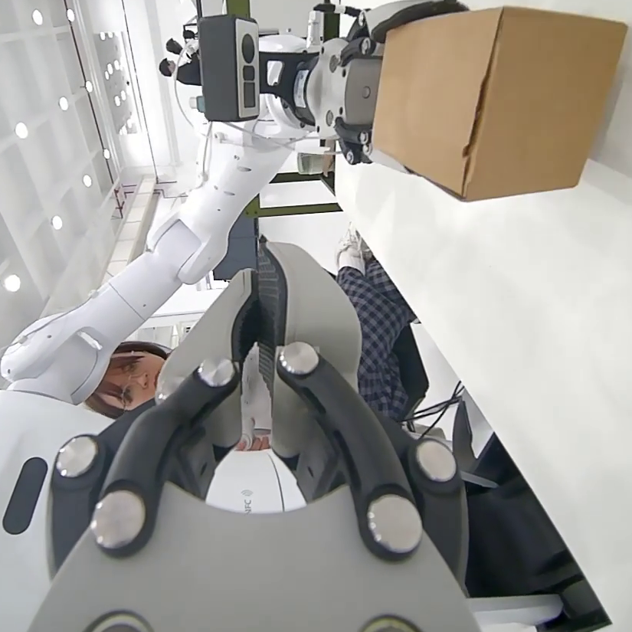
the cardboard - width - 82 mm
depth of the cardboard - 159 mm
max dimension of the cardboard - 120 mm
